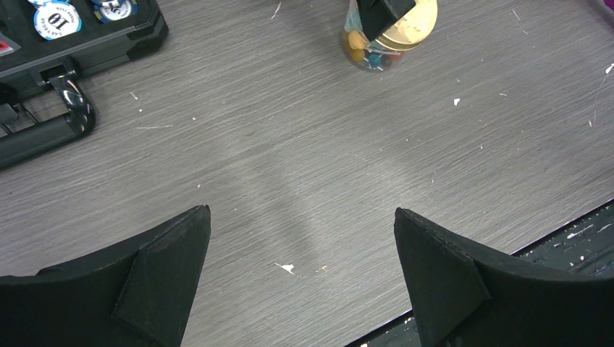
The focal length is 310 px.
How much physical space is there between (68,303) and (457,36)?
0.45 m

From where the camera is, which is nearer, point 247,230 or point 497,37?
point 247,230

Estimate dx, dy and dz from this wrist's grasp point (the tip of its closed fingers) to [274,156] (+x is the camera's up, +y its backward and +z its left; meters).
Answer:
(0.039, -0.193, 0.033)

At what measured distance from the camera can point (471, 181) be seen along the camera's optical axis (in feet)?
1.21

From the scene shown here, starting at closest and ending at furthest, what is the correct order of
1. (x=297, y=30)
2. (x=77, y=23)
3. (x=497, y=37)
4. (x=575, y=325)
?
(x=575, y=325), (x=77, y=23), (x=297, y=30), (x=497, y=37)

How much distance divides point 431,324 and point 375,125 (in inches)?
11.06

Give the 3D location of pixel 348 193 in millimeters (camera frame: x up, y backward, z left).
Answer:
(-20, -348, -47)

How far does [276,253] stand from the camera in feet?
1.08

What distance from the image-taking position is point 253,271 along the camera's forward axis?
32.5cm

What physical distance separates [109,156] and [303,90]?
217mm

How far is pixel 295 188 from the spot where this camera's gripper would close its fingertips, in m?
0.19

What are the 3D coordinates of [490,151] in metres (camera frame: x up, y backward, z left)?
(0.029, -0.376, -0.223)

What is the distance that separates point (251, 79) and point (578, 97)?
418 millimetres

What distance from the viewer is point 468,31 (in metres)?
0.39

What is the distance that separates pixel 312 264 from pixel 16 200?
0.990ft

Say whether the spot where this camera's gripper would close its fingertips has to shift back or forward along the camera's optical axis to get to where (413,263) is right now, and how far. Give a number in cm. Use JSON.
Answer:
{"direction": "back", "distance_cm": 2.8}

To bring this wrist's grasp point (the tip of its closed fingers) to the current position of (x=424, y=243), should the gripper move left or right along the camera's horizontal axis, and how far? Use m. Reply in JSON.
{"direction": "right", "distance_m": 0.044}

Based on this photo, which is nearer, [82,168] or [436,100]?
[82,168]

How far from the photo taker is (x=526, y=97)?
0.39 m

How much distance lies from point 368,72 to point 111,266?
0.35 metres

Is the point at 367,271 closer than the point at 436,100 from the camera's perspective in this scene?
Yes

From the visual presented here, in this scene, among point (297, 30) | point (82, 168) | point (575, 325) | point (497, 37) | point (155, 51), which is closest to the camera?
point (575, 325)

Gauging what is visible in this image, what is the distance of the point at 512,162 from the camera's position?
37.8 cm

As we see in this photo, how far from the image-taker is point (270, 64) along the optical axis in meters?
0.35

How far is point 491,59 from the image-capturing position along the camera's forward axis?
39.2cm

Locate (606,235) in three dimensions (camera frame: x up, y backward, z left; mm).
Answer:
(-73, -380, -368)

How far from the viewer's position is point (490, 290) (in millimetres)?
72
